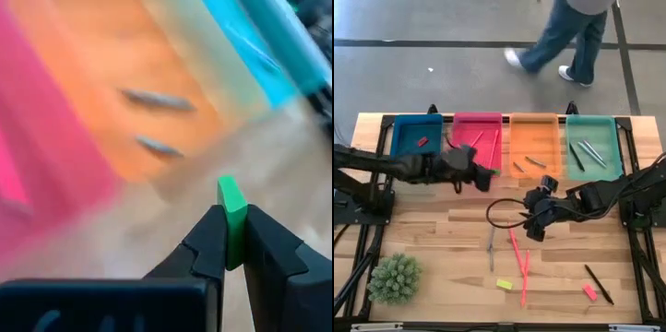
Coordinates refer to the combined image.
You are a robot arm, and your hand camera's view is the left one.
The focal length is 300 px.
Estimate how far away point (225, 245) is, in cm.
7.6
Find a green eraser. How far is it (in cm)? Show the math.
Location: (229, 199)
Edge pixels: (229, 175), (240, 264)
Span in pixels = √((240 − 229)² + (264 − 175)²) = 90 px
Real span ≈ 3.1 cm
Distance = focal length × real span ÷ span in pixels = 300 × 3.1 ÷ 90 = 10.3 cm
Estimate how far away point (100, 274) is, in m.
0.236
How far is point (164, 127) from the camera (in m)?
0.328
